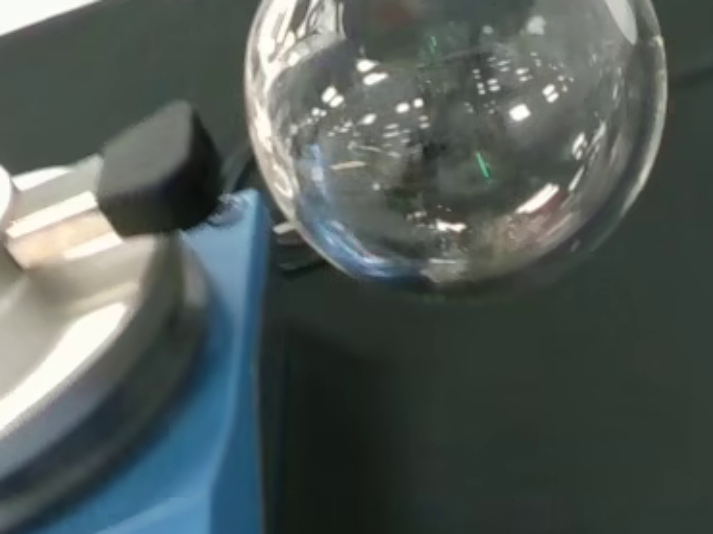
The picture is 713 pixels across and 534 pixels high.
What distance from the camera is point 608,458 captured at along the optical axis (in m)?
0.345

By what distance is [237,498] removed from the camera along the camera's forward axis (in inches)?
12.38

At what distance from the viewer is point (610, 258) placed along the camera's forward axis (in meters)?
0.418

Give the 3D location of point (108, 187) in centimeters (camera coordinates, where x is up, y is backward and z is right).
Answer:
(2.1, -32.6, -6.7)

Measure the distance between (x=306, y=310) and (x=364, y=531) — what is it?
0.404 feet

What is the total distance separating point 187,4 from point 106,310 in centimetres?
47.4

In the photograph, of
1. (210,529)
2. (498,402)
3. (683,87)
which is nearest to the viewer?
(210,529)

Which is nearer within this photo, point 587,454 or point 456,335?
point 587,454

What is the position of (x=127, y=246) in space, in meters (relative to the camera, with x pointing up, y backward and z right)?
(0.006, -0.345, -0.066)

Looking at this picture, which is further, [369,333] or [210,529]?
[369,333]

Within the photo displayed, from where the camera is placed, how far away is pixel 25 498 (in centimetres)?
31.5

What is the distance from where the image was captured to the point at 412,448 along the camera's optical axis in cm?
37.8

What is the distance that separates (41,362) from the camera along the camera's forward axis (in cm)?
32.0

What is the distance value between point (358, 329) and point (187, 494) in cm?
14.4

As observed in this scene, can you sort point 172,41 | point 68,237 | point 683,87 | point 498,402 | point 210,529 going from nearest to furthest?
point 210,529, point 68,237, point 498,402, point 683,87, point 172,41

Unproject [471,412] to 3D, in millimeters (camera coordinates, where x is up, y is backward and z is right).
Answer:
(-48, -382, 38)

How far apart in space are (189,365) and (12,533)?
0.216 ft

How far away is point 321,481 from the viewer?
0.382 metres

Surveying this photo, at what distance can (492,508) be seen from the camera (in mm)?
346

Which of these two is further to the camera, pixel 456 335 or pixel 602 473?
pixel 456 335

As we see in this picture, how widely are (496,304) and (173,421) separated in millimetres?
138

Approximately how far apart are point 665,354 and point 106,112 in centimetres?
40.8

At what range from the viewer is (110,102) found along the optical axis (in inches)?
27.07
